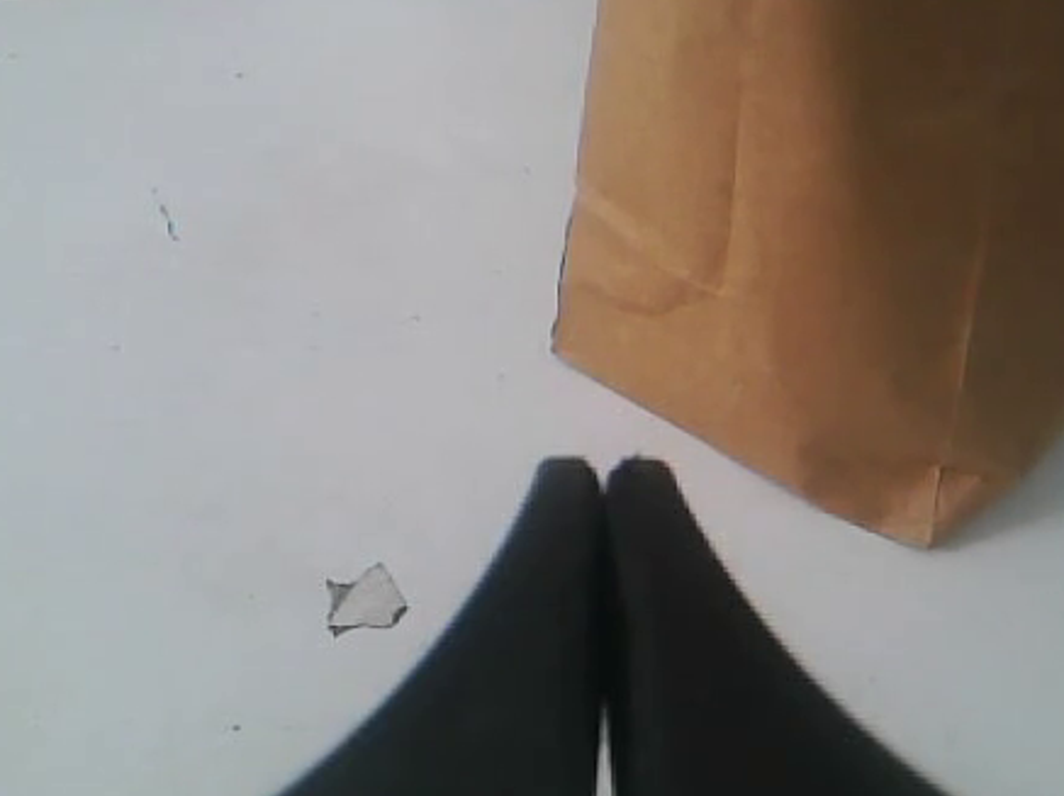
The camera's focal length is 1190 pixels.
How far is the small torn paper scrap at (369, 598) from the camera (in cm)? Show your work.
Real size ~ 1.8 cm
Edges: (333, 605), (400, 593)
Apparent size = sqrt((400 - 333)**2 + (605 - 593)**2) = 68 px
Depth = focal length * real size / apparent size = 1190 * 1.8 / 68 = 31.5 cm
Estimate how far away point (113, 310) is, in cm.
42.8
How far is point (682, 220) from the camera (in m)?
0.336
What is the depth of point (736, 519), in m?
0.357
